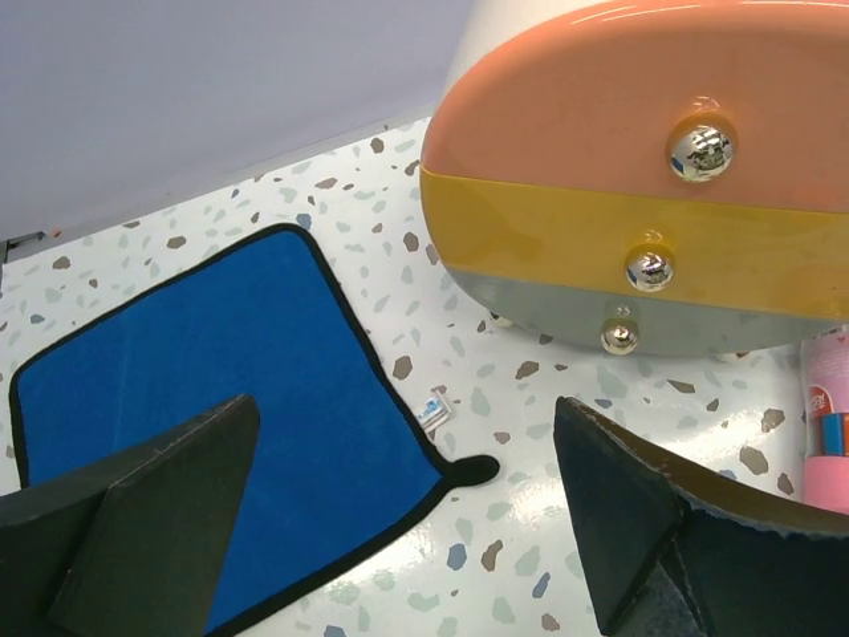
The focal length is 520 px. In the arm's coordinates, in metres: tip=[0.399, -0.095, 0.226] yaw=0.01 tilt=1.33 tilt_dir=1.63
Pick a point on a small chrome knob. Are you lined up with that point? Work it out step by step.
Small chrome knob: at (703, 153)
Going straight down, the gripper lands at: (474, 511)
Offset right in the image ≈ 0.102 m
Offset up in the image ≈ 0.085 m
Image right, in the arm's axes = (cos(yaw), sin(yaw)) = (cos(0.01), sin(0.01)) = (1.000, 0.010)
Image up, in the arm's axes = (-sin(yaw), cos(yaw)) = (-0.010, 1.000)
Move = offset right × image right + offset up × image up = 0.102 × (1.000, 0.010) + 0.085 × (-0.010, 1.000) = (0.101, 0.086) m
New position = tip + move = (0.399, -0.095) + (0.101, 0.086) = (0.500, -0.009) m
Length of the move = √(0.101² + 0.086²) = 0.133 m
Lined up (within 0.02 m)? 0.133 ≥ 0.02, so no
